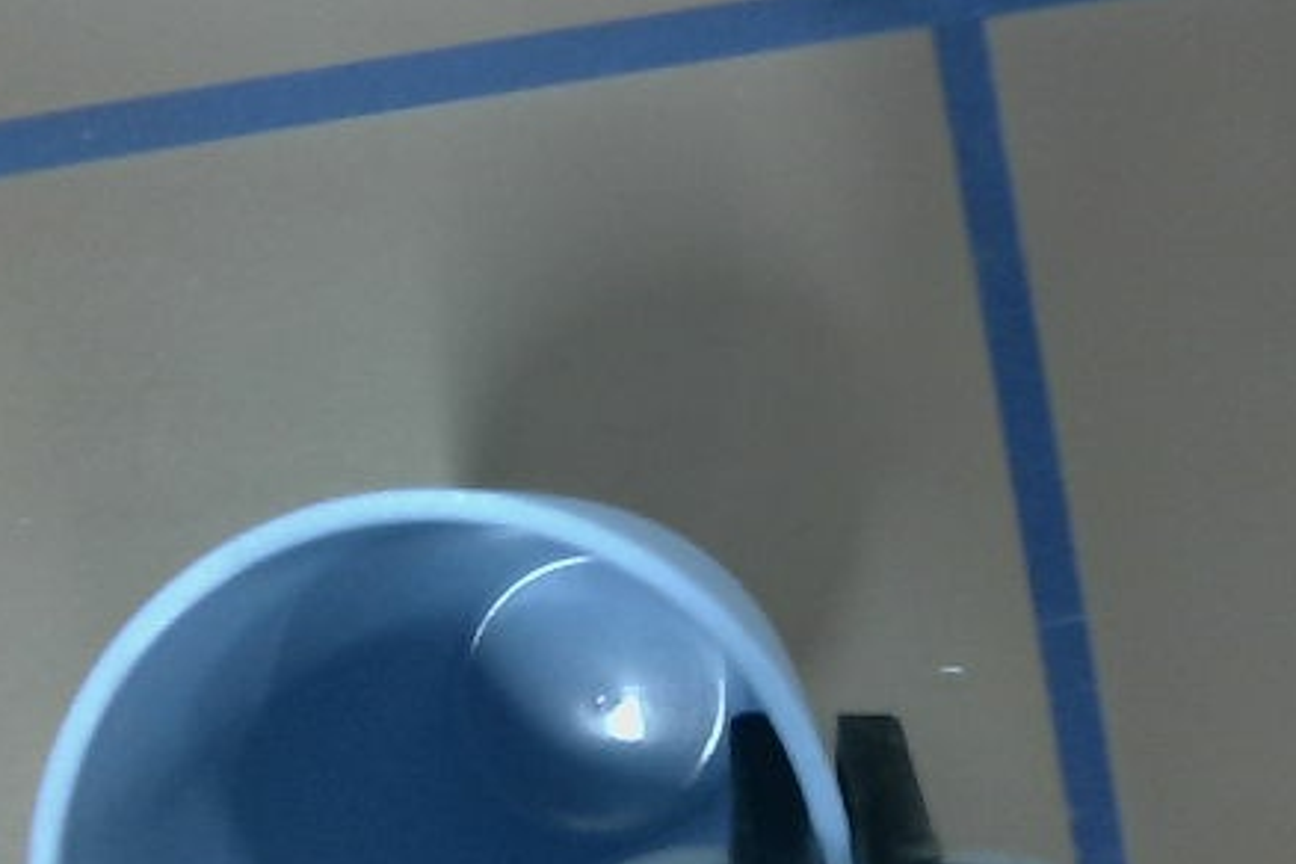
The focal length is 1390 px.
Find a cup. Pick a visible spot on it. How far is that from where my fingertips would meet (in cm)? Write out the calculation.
Where the fingertips would meet: at (819, 800), depth ≈ 15.9 cm
Cup: at (395, 708), depth ≈ 20.8 cm
Ahead = object depth - fingertip depth = 20.8 - 15.9 = 4.9 cm
Right of the fingertips ≈ -6.0 cm
Down from the fingertips ≈ -0.2 cm
Distance = √(ahead² + right² + down²) = √(4.9² + (-6.0)² + (-0.2)²) = 7.7 cm
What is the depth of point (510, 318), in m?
0.25
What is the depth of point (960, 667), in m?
0.26
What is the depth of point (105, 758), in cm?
14.4
